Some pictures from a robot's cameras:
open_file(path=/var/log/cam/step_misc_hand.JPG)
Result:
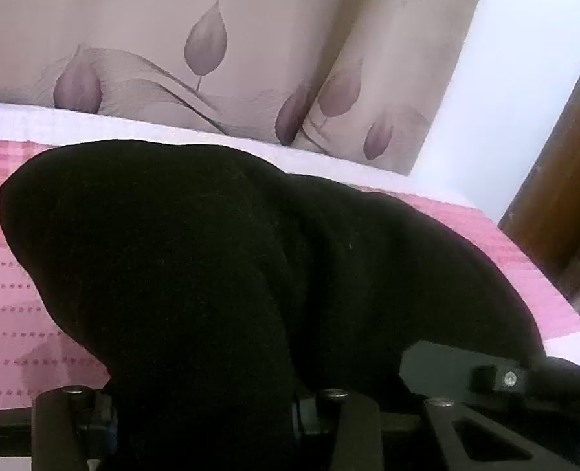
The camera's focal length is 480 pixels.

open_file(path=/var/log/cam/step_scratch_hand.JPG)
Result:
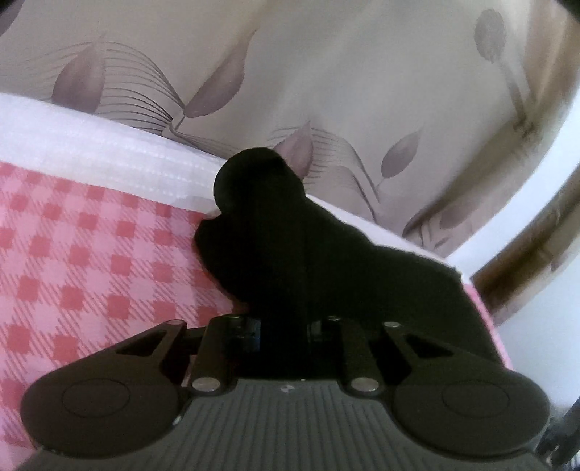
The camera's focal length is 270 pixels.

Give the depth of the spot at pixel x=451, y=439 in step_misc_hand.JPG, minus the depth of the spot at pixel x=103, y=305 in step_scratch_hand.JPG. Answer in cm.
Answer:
-2.6
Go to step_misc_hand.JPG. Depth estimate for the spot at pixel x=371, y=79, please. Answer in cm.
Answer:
62.5
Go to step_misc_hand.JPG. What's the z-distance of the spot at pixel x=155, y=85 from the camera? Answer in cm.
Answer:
52.2
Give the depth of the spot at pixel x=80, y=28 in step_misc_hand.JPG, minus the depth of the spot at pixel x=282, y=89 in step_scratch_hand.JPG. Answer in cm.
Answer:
21.8
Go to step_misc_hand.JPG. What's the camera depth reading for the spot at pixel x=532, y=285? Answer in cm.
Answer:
65.3
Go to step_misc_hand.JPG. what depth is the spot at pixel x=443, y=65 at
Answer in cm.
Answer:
69.6
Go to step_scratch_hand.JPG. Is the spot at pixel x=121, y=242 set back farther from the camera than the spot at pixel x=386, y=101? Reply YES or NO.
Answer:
NO.
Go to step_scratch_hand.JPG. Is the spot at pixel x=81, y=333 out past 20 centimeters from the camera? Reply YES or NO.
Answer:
NO.
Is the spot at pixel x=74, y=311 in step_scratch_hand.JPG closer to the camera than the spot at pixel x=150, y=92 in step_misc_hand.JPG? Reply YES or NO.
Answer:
YES.
